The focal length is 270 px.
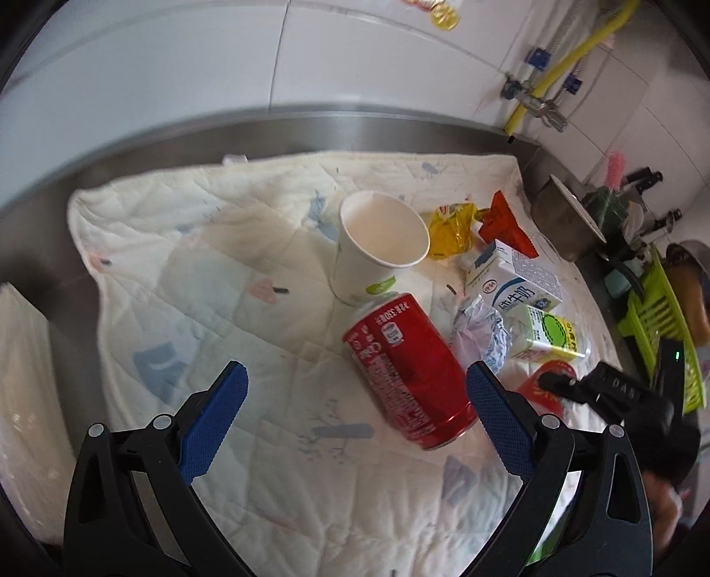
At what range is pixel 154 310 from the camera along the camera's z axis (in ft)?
0.61

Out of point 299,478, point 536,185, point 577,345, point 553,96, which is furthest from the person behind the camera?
point 536,185

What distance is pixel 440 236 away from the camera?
0.934 feet

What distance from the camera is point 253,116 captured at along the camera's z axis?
0.20 meters

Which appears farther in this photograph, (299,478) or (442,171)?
(442,171)

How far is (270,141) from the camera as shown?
0.22m

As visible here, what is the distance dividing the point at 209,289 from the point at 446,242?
241 mm

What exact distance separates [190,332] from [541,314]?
0.35 meters

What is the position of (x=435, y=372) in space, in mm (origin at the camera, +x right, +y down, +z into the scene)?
(51, 57, 170)

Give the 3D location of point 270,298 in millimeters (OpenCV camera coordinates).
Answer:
(-77, 10, 231)

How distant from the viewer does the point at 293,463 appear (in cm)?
16.6

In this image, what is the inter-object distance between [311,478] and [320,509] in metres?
0.03

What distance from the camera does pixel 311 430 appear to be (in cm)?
18.3

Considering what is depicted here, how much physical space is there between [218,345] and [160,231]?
122mm

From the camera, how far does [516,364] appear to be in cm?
26.9

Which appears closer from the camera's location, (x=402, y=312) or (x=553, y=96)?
(x=402, y=312)

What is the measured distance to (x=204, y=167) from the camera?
190 mm

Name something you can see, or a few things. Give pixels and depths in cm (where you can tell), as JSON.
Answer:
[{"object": "white paper cup", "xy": [377, 244], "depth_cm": 24.6}, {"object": "pot", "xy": [564, 218], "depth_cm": 39.4}, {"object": "yellow wrapper", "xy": [448, 227], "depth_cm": 28.0}, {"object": "red soda can", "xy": [406, 369], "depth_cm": 17.1}, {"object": "green rack", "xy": [666, 324]}, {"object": "white quilted cloth", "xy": [187, 249], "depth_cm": 22.2}]
